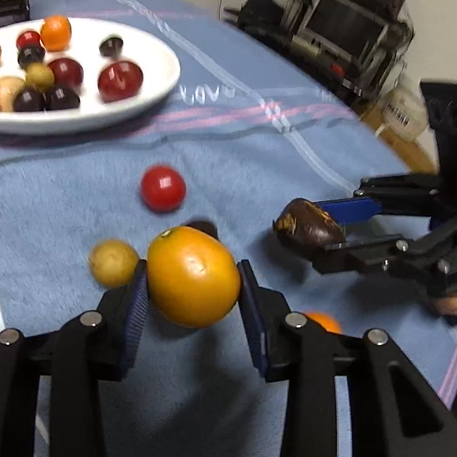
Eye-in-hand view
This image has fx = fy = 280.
**open gripper how much for the red fruit @ [163, 188] (meters)? Tell me briefly.**
Around 0.029 m, I'd say.

**Find the true width of the large orange fruit @ [192, 282]. (Unit: meters) Tell me briefly.**
Maybe 0.036 m.

**Which is the closer of the two, the red fruit @ [163, 188] or the white plate? Tell me briefly.**
Closer: the red fruit

**How far from the camera would you say the blue cloth is (meters)? Answer in a sentence.**
The camera is 0.163 m from the blue cloth.

**nearer the camera? the large orange fruit @ [192, 282] or the yellow fruit @ [112, 262]
Tell me briefly.**
Closer: the large orange fruit

